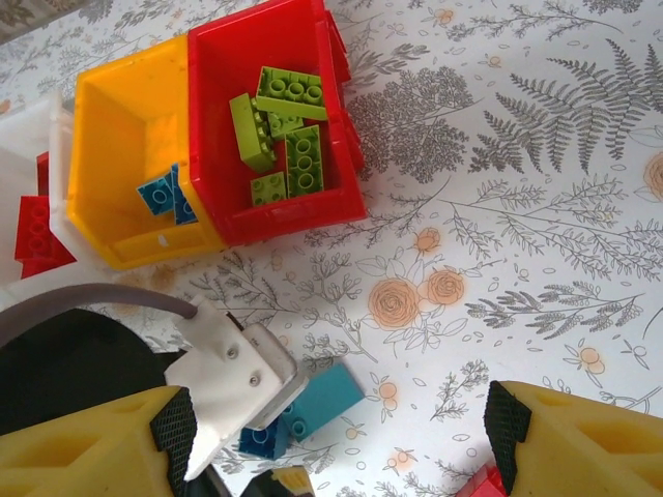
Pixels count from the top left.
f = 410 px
how far left or right do the fingers have to go to be in line with the red rectangular plastic bin seen at column 291, row 35
I need it in centimetres. Tell me briefly.
3.5 cm left, more or less.
need the TCP aimed at the red rectangular plastic bin seen at column 291, row 35, camera frame up or down? Answer in a sentence.
It has to go up to point at the red rectangular plastic bin seen at column 291, row 35.
to point at the yellow-orange bin seen at column 132, row 100 how must the gripper move in left right and up down
I need it in centimetres. Answer in a sentence.
Move 19.8 cm left and 3.6 cm up to align with the yellow-orange bin seen at column 132, row 100.
Is the blue lego seen at column 333, row 392 less than 10 cm from the gripper's fingertips? (Y/N)
N
